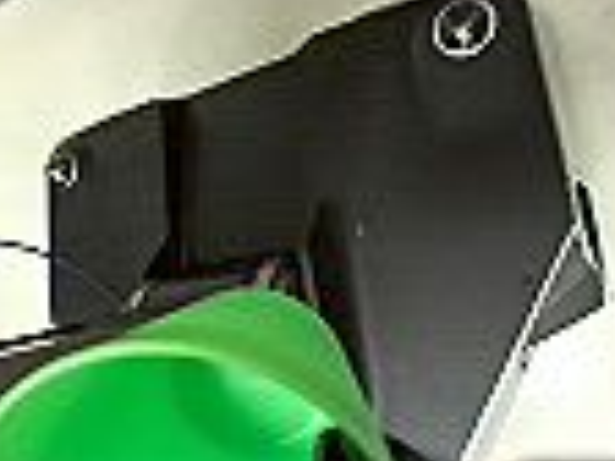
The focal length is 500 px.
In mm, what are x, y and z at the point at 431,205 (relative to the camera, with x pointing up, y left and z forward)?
(22, -110, 452)

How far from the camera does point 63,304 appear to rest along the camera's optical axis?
693 mm

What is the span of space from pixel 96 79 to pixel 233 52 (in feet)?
1.15

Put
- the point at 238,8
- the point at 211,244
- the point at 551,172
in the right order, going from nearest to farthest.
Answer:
the point at 551,172 → the point at 211,244 → the point at 238,8

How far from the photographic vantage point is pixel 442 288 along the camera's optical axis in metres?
0.44

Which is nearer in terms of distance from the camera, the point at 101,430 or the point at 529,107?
the point at 101,430

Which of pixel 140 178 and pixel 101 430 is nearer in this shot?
pixel 101 430

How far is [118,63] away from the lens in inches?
39.32

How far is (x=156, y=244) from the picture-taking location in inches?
24.35

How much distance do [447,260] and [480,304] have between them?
45 mm

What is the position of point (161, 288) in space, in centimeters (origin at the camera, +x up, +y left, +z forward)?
(-6.1, 15.4, 51.8)

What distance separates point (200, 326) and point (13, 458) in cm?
5.9

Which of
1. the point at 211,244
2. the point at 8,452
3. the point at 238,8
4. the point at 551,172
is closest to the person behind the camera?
the point at 8,452

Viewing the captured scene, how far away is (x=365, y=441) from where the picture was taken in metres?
0.11

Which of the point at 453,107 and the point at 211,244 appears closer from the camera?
the point at 453,107

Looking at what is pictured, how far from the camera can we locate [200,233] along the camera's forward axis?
0.63 metres

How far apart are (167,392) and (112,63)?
3.266 feet

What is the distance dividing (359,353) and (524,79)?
27.6cm

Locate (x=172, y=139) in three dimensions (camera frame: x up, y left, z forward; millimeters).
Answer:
(118, 176, 638)

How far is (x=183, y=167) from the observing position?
0.65 meters

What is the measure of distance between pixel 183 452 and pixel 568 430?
651 mm

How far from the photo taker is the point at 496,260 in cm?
42.7

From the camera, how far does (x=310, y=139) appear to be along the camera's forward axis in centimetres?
50.3
